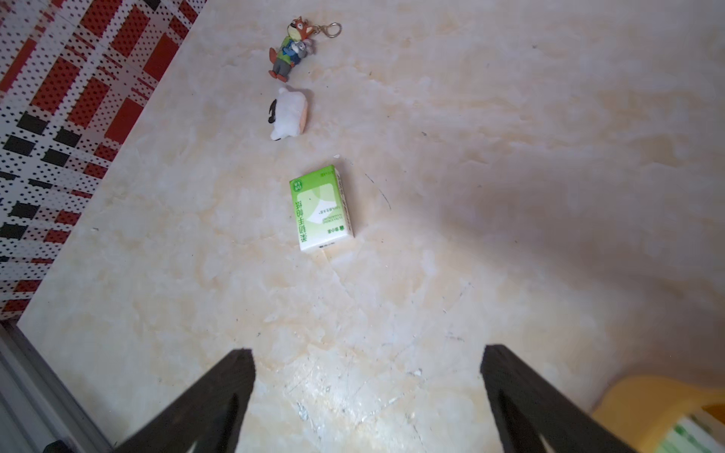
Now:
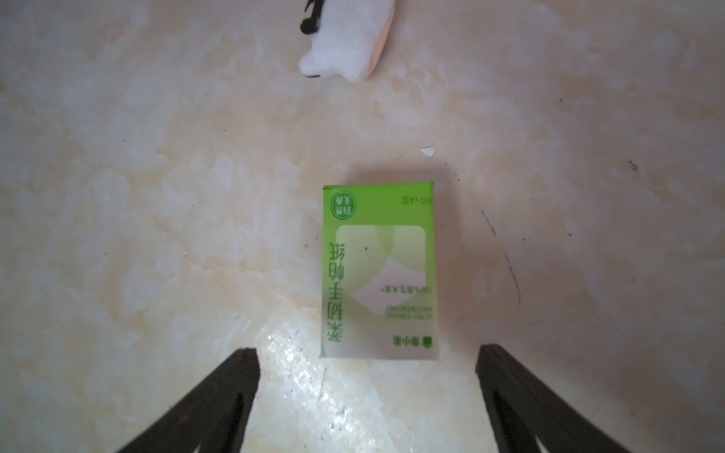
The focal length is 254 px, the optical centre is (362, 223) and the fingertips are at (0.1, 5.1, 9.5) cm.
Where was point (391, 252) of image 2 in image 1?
[320, 197]
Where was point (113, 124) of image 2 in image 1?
[186, 192]
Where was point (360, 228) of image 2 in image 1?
[306, 192]
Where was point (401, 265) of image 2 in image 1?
[325, 200]
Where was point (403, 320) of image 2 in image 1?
[330, 222]
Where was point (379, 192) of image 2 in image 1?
[310, 175]
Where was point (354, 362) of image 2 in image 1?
[320, 258]
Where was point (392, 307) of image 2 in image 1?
[325, 218]
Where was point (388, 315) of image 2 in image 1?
[323, 222]
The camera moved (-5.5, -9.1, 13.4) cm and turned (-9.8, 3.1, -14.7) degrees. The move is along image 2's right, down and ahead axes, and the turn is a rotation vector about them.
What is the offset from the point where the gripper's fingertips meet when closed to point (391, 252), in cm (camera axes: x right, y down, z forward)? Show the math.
In image 1: (320, 197)
Lens distortion: small
With the camera's turn undone = (320, 197) rotated by (9.8, -3.1, 14.7) degrees = (318, 140)
Disparity in y = 140 − 252 = -112 px
Pixels from centre = 140 − 223 = -83 px
Depth = (focal length × move down − pixels from centre × move ahead) / disparity = (254 × (-9.1) − (-83) × 13.4) / (-112) = (-2311.4 − (-1112.2)) / (-112) = -1199.2 / (-112) = 10.7 cm
Right of the camera = (x − centre x) × depth / focal length = (391 − 362) × 10.7 / 254 = 1.2 cm
Down from the camera = (y − centre y) × depth / focal length = (252 − 223) × 10.7 / 254 = 1.2 cm
Offset = (right, down, depth) − fingertips = (1.2, 1.2, 10.7) − (0.1, 5.1, 9.5) = (1.1, -3.9, 1.2) cm
Between the fingers? no
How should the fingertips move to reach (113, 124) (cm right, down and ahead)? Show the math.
In image 1: (186, 192)
Lens distortion: small
With the camera's turn undone = (186, 192) rotated by (9.8, -3.1, 14.7) degrees = (176, 94)
Disparity in x = 176 − 113 = 63 px
Pixels from centre = 176 − 362 = -186 px
Depth = (focal length × move right − pixels from centre × move ahead) / disparity = (254 × (-5.5) − (-186) × 13.4) / 63 = (-1397 − (-2492.4)) / 63 = 1095.4 / 63 = 17.4 cm
Right of the camera ≈ -17.1 cm
Down from the camera ≈ -6.3 cm
Offset = (right, down, depth) − fingertips = (-17.1, -6.3, 17.4) − (0.1, 5.1, 9.5) = (-17.2, -11.4, 7.9) cm
Between the fingers? no
